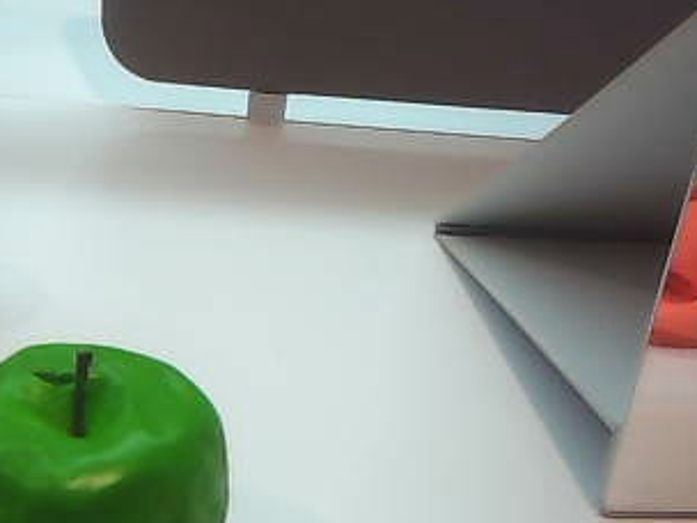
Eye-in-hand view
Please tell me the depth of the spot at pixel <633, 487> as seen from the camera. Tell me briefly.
352mm from the camera.
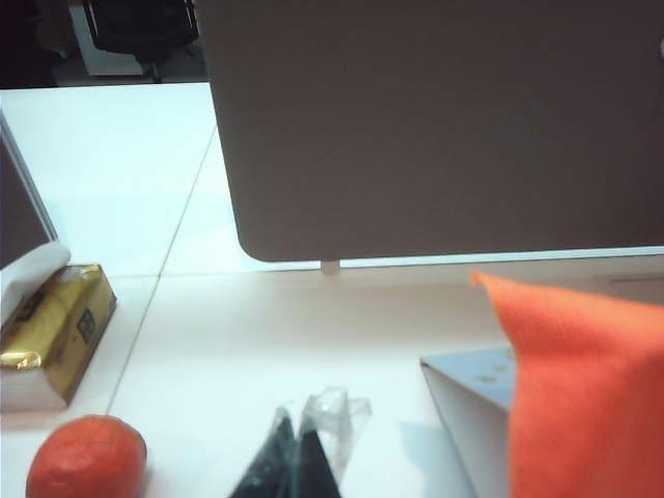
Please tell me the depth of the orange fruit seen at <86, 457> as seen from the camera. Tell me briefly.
301mm from the camera.
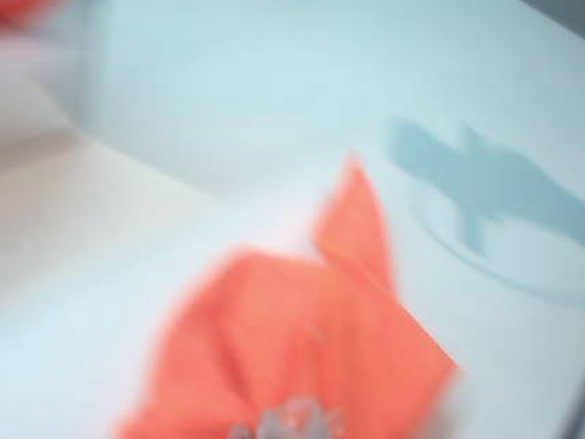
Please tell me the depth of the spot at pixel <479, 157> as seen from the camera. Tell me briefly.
595mm from the camera.
